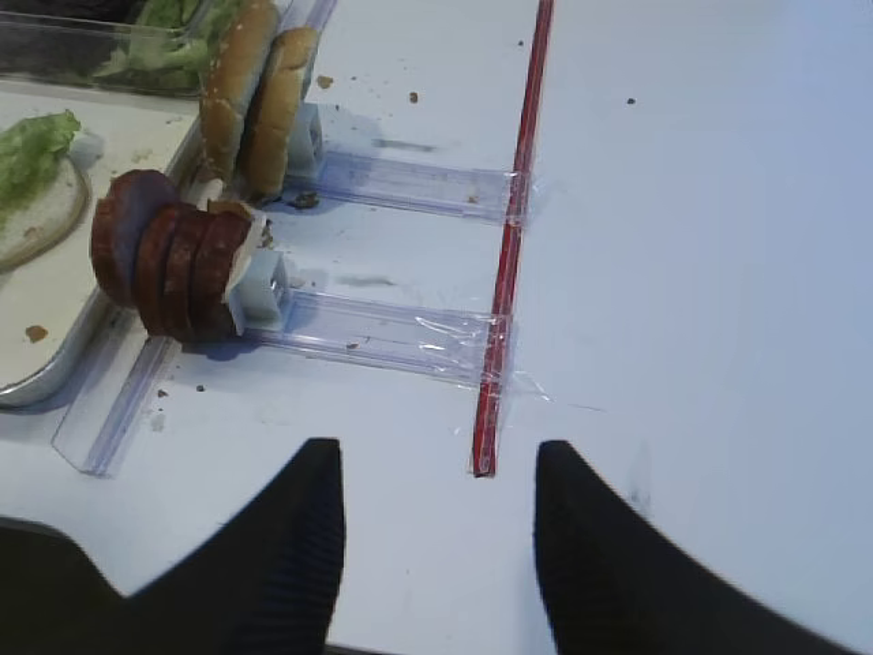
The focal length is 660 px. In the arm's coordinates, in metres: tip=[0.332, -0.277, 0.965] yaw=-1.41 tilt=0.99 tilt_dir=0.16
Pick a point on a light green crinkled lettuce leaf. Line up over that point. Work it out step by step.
Light green crinkled lettuce leaf: at (34, 146)
Spot straight below the gripper: (437, 648)
Error right in the image ≈ -0.222 m
Error up in the image ≈ 0.244 m
Image right, in the arm's axes = (cos(yaw), sin(yaw)) = (cos(-1.41), sin(-1.41)) = (0.160, -0.987)
Image up, in the arm's axes = (-sin(yaw), cos(yaw)) = (0.987, 0.160)
Move = error right * image right + error up * image up = -0.222 * (0.160, -0.987) + 0.244 * (0.987, 0.160) = (0.205, 0.258) m
Target = tip + move = (0.332, -0.277) + (0.205, 0.258) = (0.537, -0.019) m
Distance to move = sqrt(0.205^2 + 0.258^2) = 0.330 m
Lined up already (within 0.02 m)? 0.330 >= 0.02, so no
